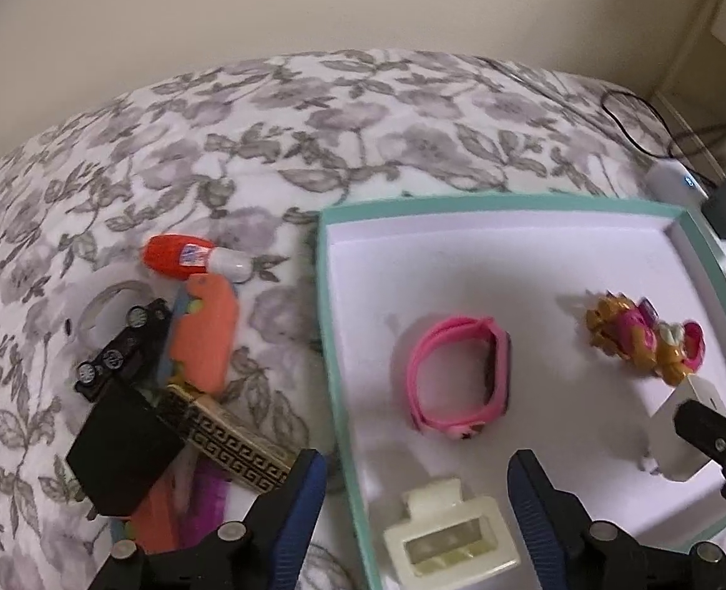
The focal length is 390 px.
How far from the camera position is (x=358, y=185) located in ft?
0.840

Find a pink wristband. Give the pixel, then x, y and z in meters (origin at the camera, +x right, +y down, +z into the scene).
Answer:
(459, 377), at (0.049, 0.042, 0.190)

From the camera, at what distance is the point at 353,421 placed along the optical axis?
181 millimetres

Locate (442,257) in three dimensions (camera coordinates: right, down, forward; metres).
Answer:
(0.047, -0.023, 0.229)

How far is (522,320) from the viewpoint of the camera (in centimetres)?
20.7

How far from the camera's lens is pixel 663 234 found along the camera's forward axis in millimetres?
251

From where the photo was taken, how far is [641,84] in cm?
41.9

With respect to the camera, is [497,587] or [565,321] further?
[565,321]

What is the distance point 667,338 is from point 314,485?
0.201 meters

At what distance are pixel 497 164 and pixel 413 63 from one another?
0.615 ft

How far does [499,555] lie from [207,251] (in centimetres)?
22.0

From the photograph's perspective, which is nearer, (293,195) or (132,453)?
(132,453)

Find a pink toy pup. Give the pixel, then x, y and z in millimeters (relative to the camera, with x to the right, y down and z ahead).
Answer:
(644, 336), at (156, 17, 171)

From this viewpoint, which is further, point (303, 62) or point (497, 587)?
point (303, 62)

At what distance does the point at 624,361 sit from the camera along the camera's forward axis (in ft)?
0.632

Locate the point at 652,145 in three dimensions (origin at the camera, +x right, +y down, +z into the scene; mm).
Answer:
(322, -194, 329)

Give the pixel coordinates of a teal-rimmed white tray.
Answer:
(348, 406)

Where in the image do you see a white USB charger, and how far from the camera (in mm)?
[674,436], 131 mm

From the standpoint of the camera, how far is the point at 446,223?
23.4cm

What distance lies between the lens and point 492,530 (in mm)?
130

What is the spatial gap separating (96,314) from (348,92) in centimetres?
28.4
